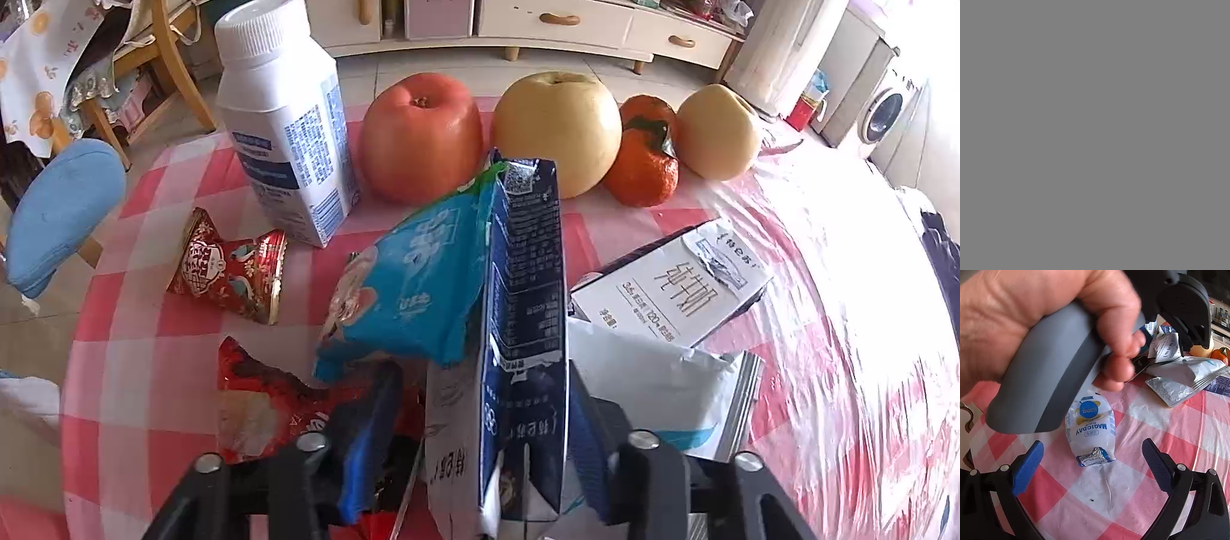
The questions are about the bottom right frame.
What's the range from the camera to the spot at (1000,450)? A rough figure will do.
15 cm
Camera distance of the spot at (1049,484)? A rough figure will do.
11 cm
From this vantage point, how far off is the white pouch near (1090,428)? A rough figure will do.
13 cm
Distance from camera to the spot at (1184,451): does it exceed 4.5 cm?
Yes
